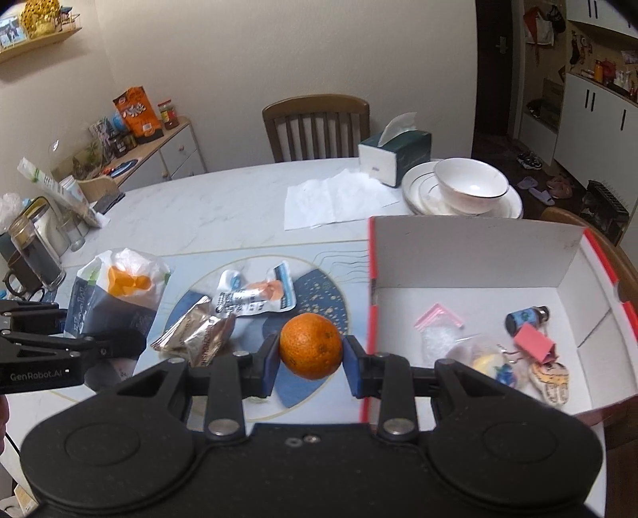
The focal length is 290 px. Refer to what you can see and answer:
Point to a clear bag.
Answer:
[438,330]

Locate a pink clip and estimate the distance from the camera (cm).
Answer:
(532, 342), 24.3 cm

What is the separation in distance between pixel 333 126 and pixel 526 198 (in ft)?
5.042

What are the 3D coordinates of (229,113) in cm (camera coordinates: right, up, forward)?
(-36.7, 70.6, 114.8)

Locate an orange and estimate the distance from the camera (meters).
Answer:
(311, 344), 0.133 meters

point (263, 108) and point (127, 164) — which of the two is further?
point (263, 108)

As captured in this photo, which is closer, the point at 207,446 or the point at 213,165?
the point at 207,446

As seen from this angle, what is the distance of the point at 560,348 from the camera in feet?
0.836

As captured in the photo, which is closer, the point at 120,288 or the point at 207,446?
the point at 207,446

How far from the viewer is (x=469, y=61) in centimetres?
86.9

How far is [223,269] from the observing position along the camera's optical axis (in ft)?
1.427

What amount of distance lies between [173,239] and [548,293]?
625mm

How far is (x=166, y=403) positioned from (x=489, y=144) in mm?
3092

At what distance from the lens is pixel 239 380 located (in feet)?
0.262

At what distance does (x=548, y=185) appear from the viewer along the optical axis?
5.617 ft

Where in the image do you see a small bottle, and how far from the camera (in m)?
(526, 316), 0.270 m

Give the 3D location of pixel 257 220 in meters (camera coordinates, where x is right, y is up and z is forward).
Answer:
(-0.096, 0.091, 0.511)

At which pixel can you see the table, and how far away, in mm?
(207, 210), 566 mm

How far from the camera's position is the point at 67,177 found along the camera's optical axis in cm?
66.0

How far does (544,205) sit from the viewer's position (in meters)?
1.594

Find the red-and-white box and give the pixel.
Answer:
(471,255)

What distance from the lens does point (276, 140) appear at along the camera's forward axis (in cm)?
120.9

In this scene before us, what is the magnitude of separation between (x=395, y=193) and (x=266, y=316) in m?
0.324
